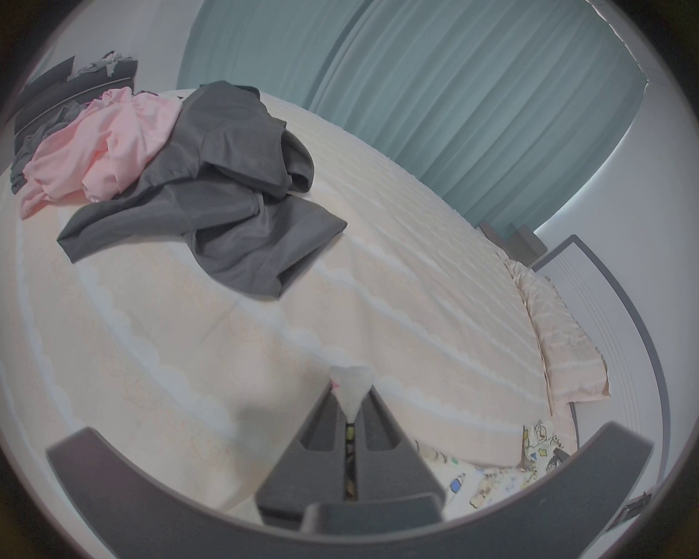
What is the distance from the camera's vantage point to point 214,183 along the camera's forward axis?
0.498 feet

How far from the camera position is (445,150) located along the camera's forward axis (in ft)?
2.994

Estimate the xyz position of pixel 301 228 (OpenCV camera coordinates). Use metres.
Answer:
(-0.041, -0.044, 0.159)

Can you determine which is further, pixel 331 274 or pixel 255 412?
pixel 331 274

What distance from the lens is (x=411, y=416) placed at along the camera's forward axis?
0.138 meters

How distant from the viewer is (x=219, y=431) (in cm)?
7.6

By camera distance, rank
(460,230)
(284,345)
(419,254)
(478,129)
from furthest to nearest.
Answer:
(478,129), (460,230), (419,254), (284,345)

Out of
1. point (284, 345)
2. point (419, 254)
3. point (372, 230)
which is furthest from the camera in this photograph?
point (419, 254)

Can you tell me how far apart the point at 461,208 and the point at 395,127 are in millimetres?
674

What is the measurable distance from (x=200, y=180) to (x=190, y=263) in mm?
89

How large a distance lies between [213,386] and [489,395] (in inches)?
12.41

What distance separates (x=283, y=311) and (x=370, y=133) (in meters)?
1.247

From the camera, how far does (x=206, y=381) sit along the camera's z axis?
89mm

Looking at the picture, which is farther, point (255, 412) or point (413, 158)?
point (413, 158)

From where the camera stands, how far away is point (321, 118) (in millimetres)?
756

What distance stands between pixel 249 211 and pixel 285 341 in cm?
12.4

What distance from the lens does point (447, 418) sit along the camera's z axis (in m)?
0.151

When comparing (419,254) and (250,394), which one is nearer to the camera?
(250,394)

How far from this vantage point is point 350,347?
15.2cm

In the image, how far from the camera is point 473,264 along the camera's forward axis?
18.28 inches

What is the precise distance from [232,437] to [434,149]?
1352 mm

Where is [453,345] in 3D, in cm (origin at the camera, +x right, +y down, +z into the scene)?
(13.7, 8.6, 21.9)

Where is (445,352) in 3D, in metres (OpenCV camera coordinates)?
(0.117, 0.089, 0.204)
